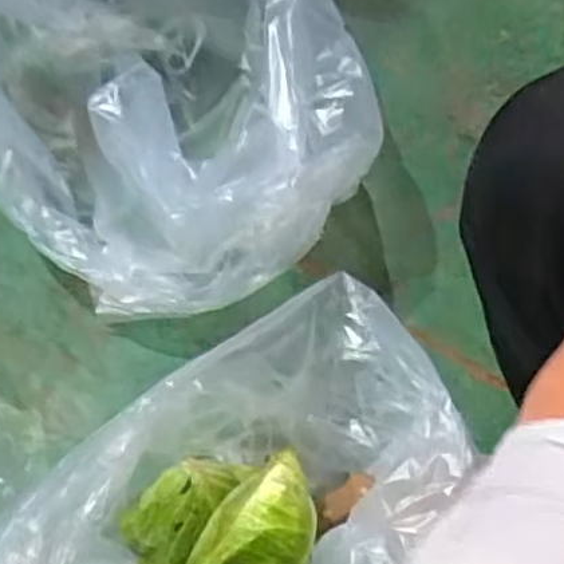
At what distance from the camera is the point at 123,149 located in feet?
2.846

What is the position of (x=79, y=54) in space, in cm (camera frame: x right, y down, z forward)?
(-25.8, -28.5, 105.4)

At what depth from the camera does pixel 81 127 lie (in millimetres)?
1038

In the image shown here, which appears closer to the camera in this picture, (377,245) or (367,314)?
(367,314)

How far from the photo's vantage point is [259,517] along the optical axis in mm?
660

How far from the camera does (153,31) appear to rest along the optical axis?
1029 millimetres

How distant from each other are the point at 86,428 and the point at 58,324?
138 mm

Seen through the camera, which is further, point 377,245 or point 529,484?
point 377,245

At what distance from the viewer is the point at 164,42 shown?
1030mm

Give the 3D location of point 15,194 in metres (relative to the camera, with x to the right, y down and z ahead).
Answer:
(-0.286, -0.091, 0.868)

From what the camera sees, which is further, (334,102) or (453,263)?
(453,263)

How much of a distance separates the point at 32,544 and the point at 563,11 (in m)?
0.967

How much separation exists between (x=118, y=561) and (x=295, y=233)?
357 millimetres

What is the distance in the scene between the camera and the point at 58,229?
0.866 meters

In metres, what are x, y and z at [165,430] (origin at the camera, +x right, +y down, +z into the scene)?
(-0.094, 0.120, 0.625)

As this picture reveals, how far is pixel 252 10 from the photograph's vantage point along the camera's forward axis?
103.6 centimetres

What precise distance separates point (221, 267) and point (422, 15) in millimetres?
546

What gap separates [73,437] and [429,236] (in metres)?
0.471

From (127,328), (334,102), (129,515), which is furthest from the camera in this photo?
(127,328)

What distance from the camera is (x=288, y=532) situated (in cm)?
66.4

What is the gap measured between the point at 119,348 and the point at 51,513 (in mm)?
341

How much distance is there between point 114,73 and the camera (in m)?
0.979

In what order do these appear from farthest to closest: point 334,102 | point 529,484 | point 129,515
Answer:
point 334,102, point 129,515, point 529,484
